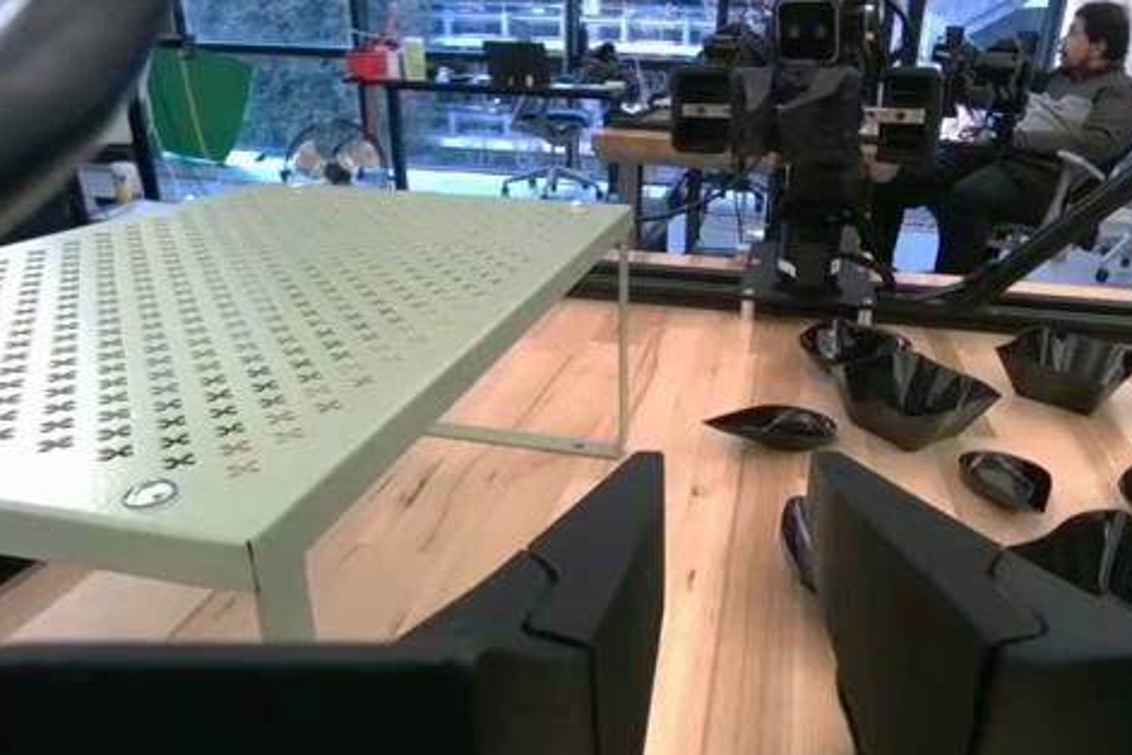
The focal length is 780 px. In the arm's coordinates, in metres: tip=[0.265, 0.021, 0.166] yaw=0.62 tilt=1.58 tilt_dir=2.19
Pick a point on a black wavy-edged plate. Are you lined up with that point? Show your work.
Black wavy-edged plate: pixel (787, 429)
Going straight down, the gripper lands at: (736, 665)
Error right in the picture ≈ 0.060 m
Error up in the picture ≈ 0.351 m
Picture right, in the arm's axes = (cos(yaw), sin(yaw)) = (cos(0.62), sin(0.62)) = (0.814, 0.581)
Picture up, in the arm's axes = (-sin(yaw), cos(yaw)) = (-0.581, 0.814)
Move = error right × picture right + error up × picture up = 0.060 × (0.814, 0.581) + 0.351 × (-0.581, 0.814) = (-0.155, 0.321) m
Goal = tip + move = (0.265, 0.021) + (-0.155, 0.321) = (0.110, 0.342) m
Distance to move = √((-0.155)² + 0.321²) = 0.356 m
Lined up (within 0.02 m)? 0.356 ≥ 0.02, so no
